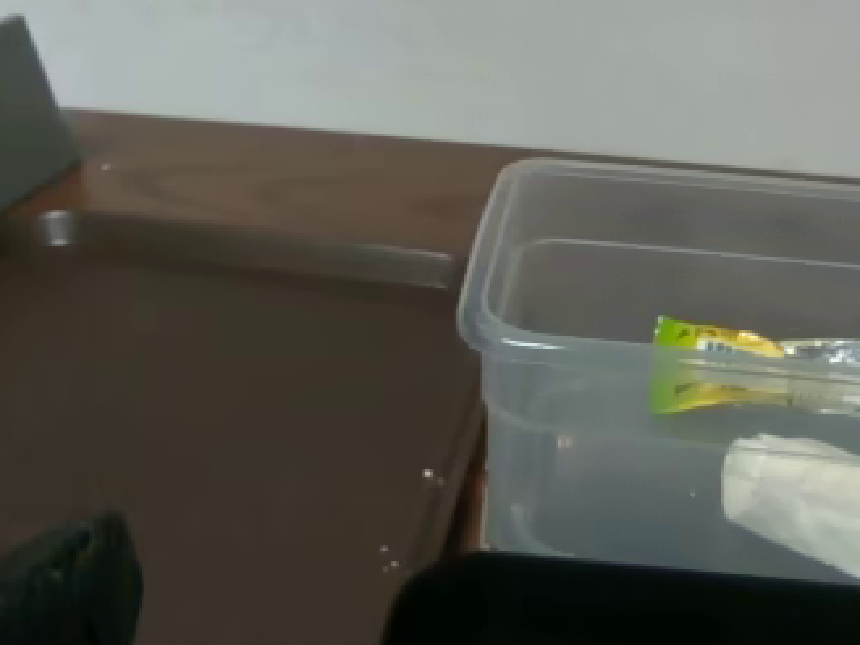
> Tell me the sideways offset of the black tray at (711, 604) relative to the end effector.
1.9 inches right, roughly.
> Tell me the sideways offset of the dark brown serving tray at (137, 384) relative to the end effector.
7.1 inches left, roughly.
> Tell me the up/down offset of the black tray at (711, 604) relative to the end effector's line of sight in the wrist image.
A correction of 5.0 inches down.
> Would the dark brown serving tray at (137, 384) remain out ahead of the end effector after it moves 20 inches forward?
No
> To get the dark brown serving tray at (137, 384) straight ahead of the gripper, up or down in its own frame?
It's down in the gripper's frame.
